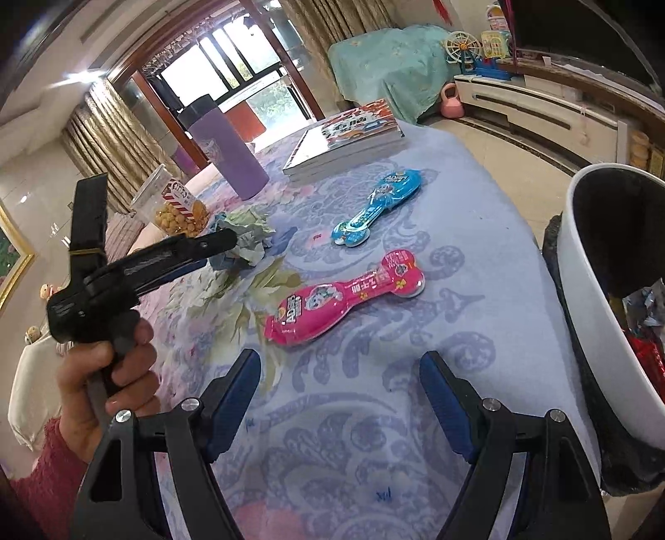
Q1. Please report the distance between the lens and the spot at <384, 350>.
A1. About 5.0 inches

Q2. How much distance separates the camera from the spot at <527, 357>?
A2. About 3.5 inches

Q3. From the camera, how far is the spot at <304, 407>?
A3. About 5.0 inches

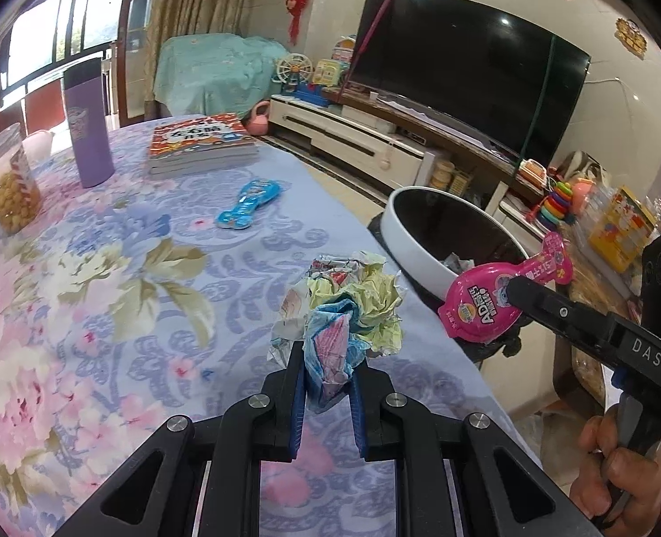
Q4. Please report the distance between the lens and the spot at <325, 59>.
A4. About 57.6 inches

Q5. How much distance separates the camera from the spot at <371, 479>?
A5. About 5.4 inches

Q6. From the camera, how far is the spot at <137, 233>?
A6. About 9.6 inches

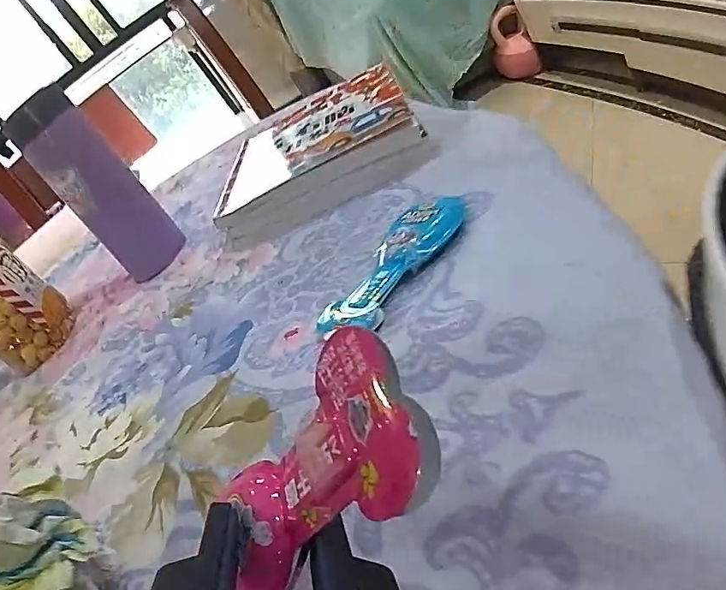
Q7. Please report the distance between the lens and the spot at <2, 281>.
A7. About 14.8 inches

Q8. How much distance separates the camera from the spot at <228, 56>?
A8. About 91.2 inches

Q9. From the camera, how far is the spot at <299, 261>?
A9. About 11.8 inches

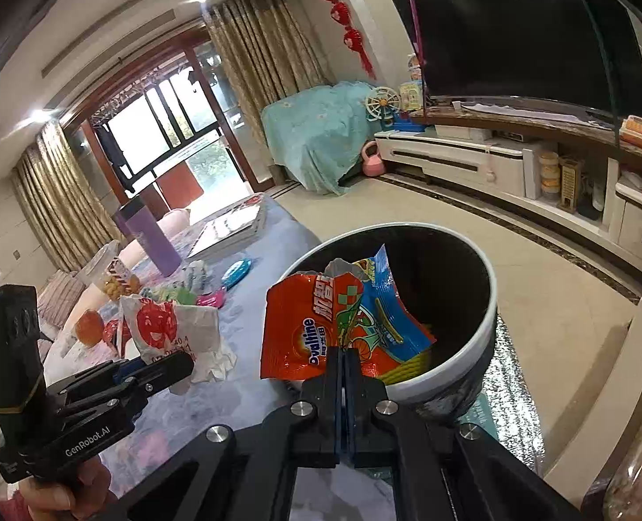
Q10. Please report the distance between the lens and the spot at <523, 380>.
A10. About 12.3 inches

Q11. How much distance separates the camera from the spot at <155, 188>?
A11. About 121.9 inches

Q12. From the camera, how far is the spot at <176, 180>?
A12. About 125.7 inches

